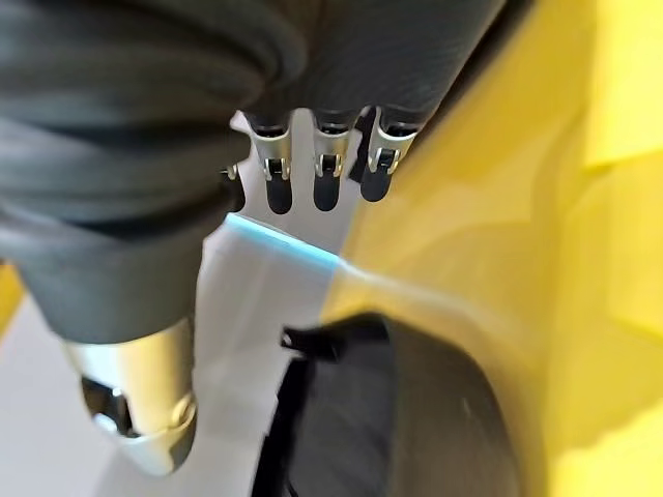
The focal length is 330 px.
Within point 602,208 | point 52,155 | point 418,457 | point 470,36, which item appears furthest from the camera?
point 602,208

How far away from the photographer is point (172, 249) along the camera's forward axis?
0.060 m

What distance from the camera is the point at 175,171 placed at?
0.175 ft

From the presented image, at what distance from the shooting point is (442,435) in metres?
0.113

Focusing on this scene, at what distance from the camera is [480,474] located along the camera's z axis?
0.377 feet

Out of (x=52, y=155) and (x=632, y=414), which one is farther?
(x=632, y=414)

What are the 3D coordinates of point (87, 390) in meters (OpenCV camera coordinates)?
(-0.053, 0.029, 0.076)

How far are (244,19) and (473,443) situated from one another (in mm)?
141

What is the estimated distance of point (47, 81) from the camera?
40 mm

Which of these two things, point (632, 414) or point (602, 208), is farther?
point (602, 208)

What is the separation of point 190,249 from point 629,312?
0.149m

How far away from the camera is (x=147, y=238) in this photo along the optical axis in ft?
0.187

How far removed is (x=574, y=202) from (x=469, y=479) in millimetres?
133

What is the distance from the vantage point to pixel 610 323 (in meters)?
0.122

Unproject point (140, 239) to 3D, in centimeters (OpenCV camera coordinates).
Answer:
(-3.0, -0.4, 5.6)

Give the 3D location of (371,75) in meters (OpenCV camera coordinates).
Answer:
(0.013, -0.044, 0.075)

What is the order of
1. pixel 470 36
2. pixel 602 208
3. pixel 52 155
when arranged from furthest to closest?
pixel 602 208, pixel 470 36, pixel 52 155

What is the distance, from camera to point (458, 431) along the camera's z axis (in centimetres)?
11.8

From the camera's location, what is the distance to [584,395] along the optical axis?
123mm

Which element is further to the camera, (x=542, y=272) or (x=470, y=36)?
(x=542, y=272)

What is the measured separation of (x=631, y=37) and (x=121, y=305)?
9.53 inches

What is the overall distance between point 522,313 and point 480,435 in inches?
2.75

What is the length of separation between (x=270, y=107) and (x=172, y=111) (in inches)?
1.64
